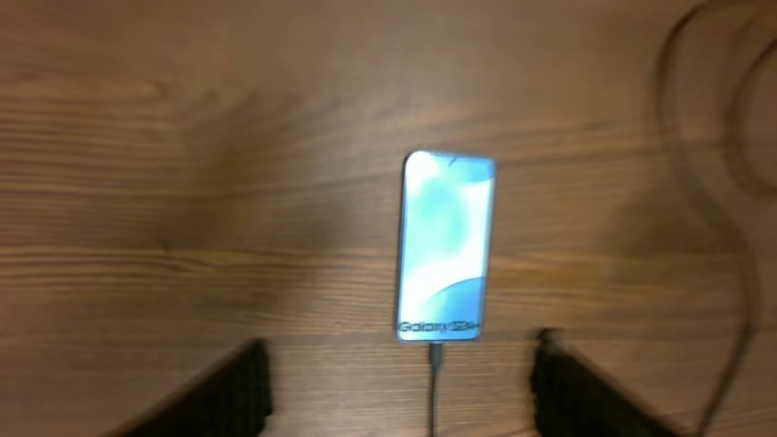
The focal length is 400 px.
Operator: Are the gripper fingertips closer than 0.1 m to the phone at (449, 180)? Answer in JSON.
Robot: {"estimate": false}
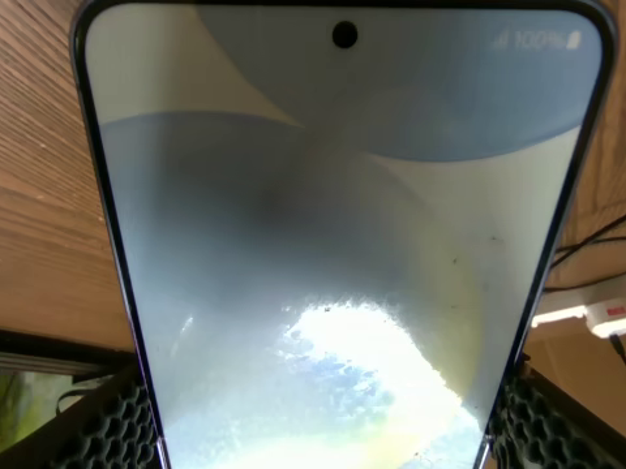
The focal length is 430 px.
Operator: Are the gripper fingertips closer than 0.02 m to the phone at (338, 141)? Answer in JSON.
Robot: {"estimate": false}
